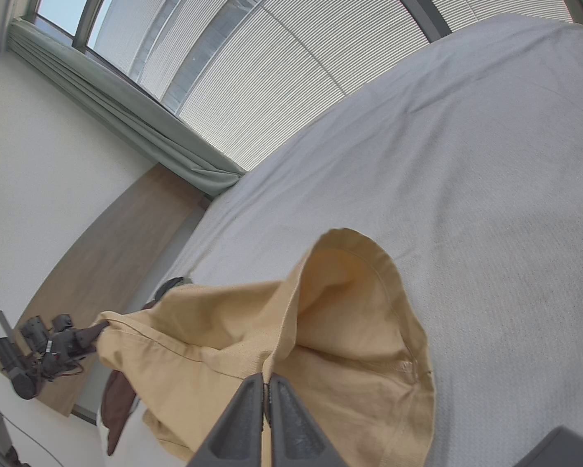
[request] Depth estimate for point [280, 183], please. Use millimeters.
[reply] Around 590 mm.
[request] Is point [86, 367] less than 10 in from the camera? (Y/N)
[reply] N.
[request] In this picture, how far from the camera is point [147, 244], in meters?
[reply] The depth is 0.995 m.
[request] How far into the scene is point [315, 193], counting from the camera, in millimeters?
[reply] It's roughly 383 mm from the lens.
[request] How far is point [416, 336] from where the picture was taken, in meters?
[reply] Looks like 0.110 m.
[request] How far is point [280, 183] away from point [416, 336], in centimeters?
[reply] About 52.9 cm apart.
